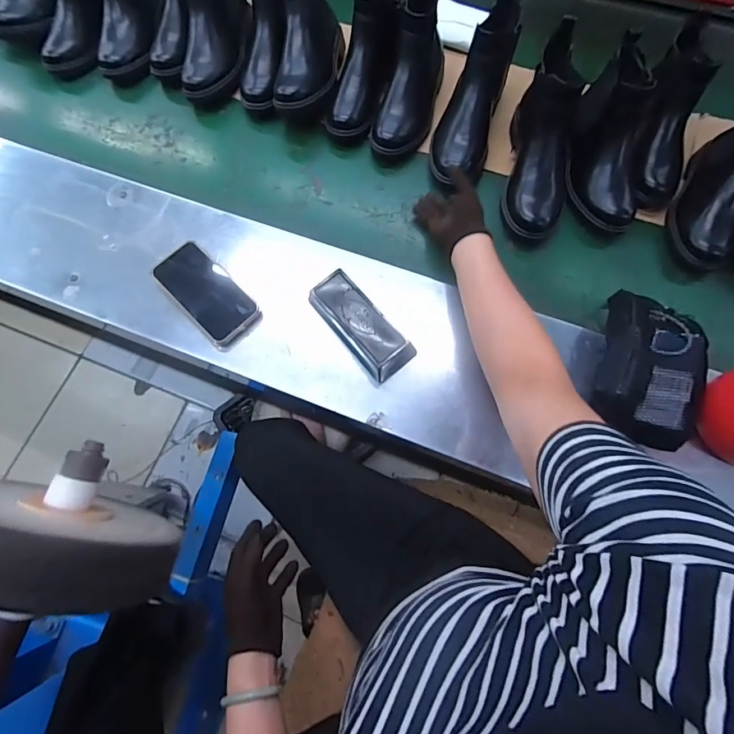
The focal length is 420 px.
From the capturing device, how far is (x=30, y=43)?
2.561 feet

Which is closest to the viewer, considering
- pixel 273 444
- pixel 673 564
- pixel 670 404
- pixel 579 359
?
pixel 673 564

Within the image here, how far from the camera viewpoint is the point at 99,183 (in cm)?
65.9

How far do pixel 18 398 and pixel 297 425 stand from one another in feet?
4.91

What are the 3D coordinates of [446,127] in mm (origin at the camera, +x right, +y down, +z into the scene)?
(130, -396, 658)

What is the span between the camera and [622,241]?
0.65m

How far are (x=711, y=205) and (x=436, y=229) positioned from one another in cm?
39.2

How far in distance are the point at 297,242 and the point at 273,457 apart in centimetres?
32.8

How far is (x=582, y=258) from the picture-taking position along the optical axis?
0.64m

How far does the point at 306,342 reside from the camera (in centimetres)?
59.4

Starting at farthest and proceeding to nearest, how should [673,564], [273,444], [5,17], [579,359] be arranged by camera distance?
[5,17] > [273,444] > [579,359] > [673,564]

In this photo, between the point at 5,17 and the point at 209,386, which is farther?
the point at 209,386

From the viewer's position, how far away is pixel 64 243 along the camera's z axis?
619 mm

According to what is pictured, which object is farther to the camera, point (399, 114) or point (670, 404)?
point (399, 114)

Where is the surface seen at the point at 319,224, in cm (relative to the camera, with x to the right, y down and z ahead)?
(-7.7, -23.2, 66.1)

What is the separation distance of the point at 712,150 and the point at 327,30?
2.116 ft

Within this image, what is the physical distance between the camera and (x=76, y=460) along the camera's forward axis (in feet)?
1.59

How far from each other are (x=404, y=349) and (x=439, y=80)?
0.51 meters

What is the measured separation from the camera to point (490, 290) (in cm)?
50.6

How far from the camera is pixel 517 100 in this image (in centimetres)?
67.1

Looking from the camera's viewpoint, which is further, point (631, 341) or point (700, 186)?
point (700, 186)

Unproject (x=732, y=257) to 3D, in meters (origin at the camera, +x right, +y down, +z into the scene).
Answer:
(0.536, -0.163, 0.612)

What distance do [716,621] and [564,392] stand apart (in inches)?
9.63
